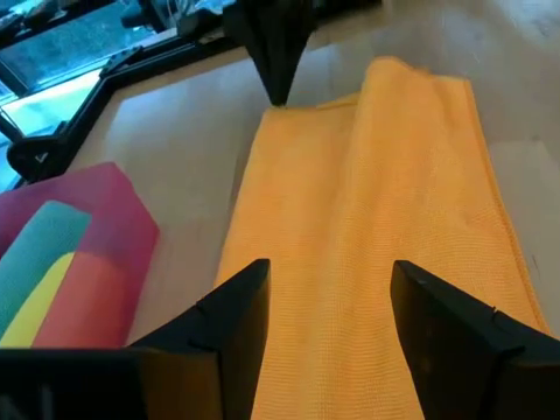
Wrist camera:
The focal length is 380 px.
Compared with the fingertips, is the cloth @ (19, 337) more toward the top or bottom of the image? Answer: The cloth @ (19, 337) is closer to the bottom edge than the fingertips.
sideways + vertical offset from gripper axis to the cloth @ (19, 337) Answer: Translate 17.7 centimeters to the left and 8.9 centimeters down.
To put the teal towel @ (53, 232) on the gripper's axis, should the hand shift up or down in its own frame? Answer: In the gripper's frame, the vertical direction toward the teal towel @ (53, 232) is down.
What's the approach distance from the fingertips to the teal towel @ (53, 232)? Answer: 17.5 centimeters more.
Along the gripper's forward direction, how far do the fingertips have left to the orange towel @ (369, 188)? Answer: The orange towel @ (369, 188) is 16.0 centimeters ahead.
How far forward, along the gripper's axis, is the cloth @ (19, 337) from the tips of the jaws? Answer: Still 8.5 centimeters.
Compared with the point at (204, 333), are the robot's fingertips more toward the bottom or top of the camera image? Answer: The robot's fingertips are closer to the top edge than the point at (204, 333).
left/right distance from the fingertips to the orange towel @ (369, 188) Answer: It's 3.7 centimeters to the right.
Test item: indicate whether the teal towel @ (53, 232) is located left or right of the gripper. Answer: Left, I think.
